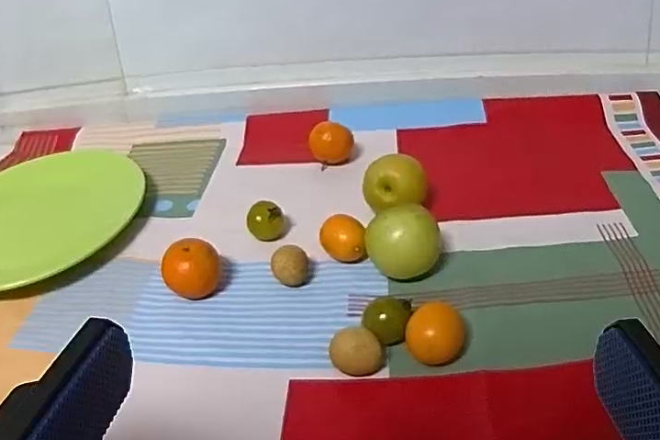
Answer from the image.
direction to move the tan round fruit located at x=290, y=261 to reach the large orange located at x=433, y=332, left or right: right
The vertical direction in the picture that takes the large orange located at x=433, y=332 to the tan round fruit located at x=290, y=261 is up.
